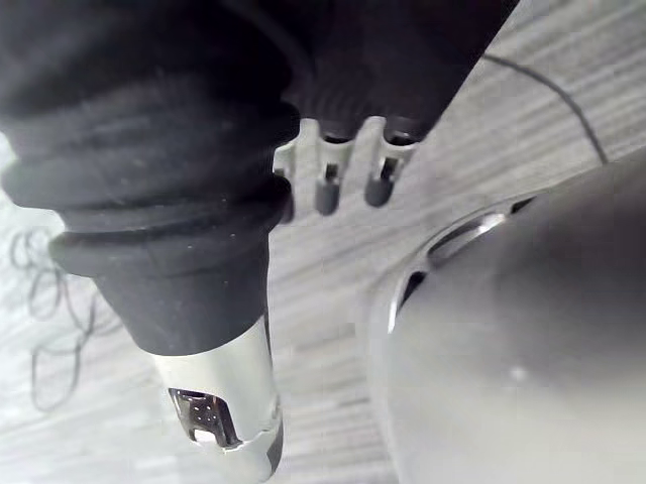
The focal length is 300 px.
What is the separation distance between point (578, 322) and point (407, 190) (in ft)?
1.433

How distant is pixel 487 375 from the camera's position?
12.5 centimetres

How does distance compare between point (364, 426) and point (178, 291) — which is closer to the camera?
point (178, 291)

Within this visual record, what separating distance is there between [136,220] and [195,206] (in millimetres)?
12

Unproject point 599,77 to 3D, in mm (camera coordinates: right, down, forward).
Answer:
(397, -247, 416)

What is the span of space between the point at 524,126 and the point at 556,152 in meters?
0.059

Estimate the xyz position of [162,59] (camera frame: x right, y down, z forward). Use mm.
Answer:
(-23, -29, 46)

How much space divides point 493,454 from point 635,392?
2.11 inches

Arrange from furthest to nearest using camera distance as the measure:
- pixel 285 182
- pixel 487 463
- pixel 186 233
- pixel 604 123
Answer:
1. pixel 604 123
2. pixel 487 463
3. pixel 285 182
4. pixel 186 233

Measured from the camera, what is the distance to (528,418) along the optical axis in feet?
0.353

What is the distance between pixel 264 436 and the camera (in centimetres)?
15.7

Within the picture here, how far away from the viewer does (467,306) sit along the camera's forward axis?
0.486ft

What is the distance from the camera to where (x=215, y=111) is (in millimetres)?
53

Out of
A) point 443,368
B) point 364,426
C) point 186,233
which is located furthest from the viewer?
point 364,426

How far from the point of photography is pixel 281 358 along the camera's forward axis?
0.596m

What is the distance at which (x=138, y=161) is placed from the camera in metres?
0.054

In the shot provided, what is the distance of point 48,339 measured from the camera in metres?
0.901

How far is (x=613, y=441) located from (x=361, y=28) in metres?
0.133

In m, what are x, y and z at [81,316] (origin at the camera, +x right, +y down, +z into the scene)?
(-0.646, 0.172, 0.841)

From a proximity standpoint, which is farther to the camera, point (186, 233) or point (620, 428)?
point (620, 428)

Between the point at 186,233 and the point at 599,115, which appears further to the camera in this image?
the point at 599,115

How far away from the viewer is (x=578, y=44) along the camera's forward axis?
0.424m

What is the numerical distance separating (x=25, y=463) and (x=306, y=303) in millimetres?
1133
